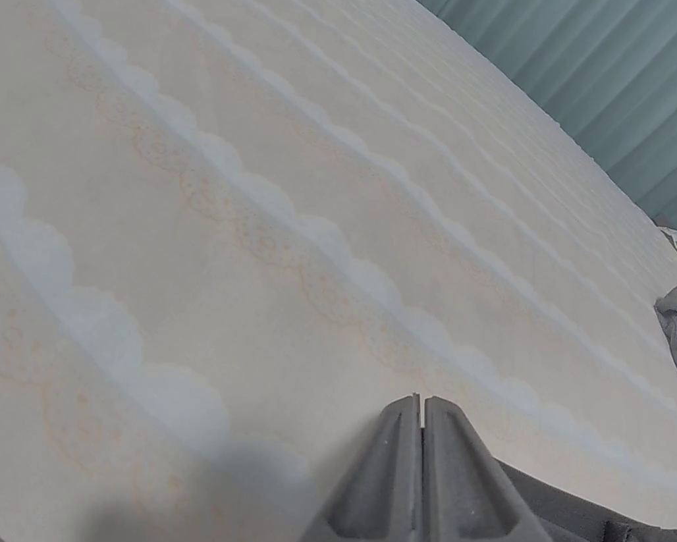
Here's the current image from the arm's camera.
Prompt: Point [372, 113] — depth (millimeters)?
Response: 221 mm

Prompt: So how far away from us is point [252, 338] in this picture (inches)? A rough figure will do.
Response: 4 in

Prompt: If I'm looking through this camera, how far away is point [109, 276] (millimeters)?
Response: 93 mm

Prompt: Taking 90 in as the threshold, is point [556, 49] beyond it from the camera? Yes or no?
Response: No

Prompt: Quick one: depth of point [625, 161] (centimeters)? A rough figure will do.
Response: 104 cm

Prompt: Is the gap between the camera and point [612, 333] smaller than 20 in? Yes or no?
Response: Yes

